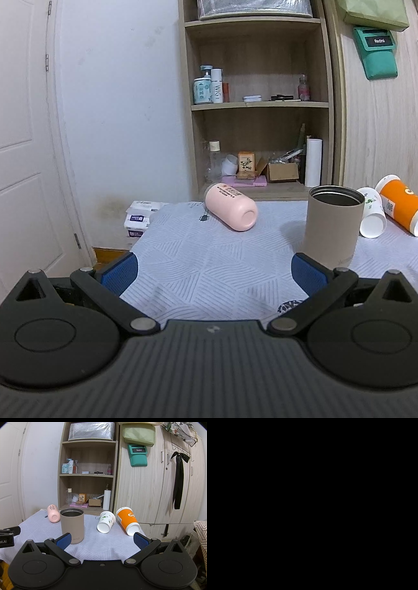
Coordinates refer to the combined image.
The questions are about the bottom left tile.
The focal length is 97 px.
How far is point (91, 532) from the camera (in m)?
0.375
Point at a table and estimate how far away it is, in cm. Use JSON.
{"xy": [106, 546], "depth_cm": 30.7}
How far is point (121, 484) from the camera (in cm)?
68.5
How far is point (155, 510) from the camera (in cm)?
74.2
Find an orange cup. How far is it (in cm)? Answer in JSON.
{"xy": [127, 521], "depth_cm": 38.3}
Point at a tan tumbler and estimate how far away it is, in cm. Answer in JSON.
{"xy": [72, 525], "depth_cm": 26.7}
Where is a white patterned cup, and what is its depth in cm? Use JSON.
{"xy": [106, 523], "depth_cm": 36.2}
